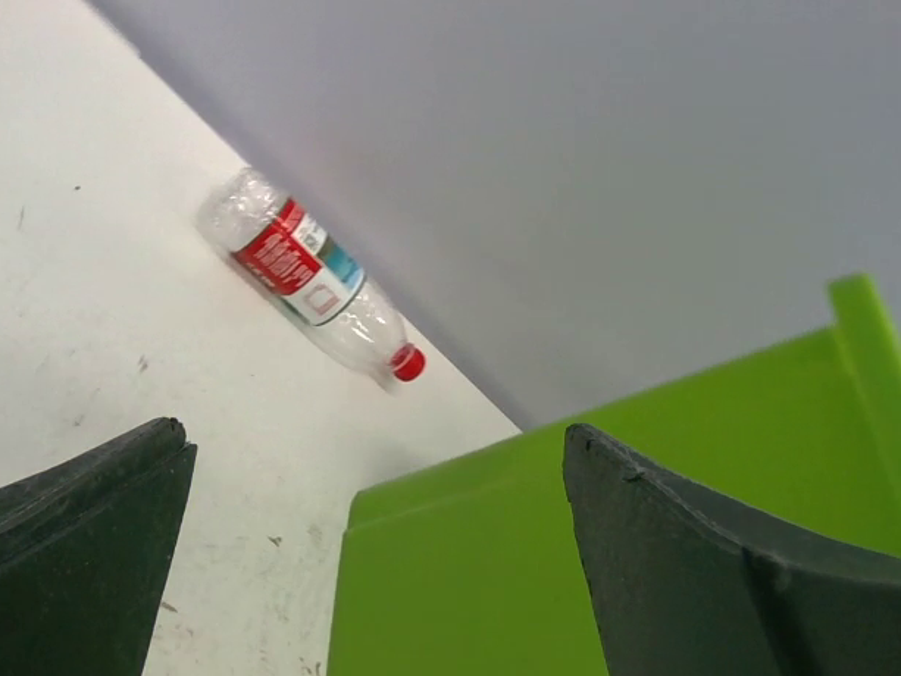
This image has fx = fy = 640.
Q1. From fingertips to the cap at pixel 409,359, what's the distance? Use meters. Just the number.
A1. 0.437

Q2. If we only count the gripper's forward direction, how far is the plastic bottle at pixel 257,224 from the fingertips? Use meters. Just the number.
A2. 0.311

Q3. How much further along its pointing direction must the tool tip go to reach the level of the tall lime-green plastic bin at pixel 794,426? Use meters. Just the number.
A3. 0.086

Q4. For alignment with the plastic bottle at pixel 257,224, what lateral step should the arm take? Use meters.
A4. 0.105 to the left

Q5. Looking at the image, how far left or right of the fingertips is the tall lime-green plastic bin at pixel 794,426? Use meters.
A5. 0.194 to the right

